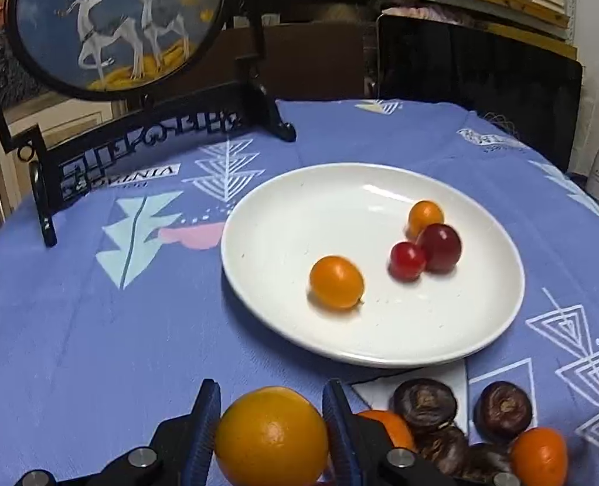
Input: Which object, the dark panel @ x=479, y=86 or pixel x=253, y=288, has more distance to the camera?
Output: The dark panel @ x=479, y=86 is further.
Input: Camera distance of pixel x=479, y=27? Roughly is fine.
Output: Close to 1131 mm.
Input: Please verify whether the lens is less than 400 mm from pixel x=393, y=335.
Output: yes
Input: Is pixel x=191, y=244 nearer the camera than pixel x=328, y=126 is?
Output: yes
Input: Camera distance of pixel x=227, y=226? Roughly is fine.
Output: Looks like 294 mm.
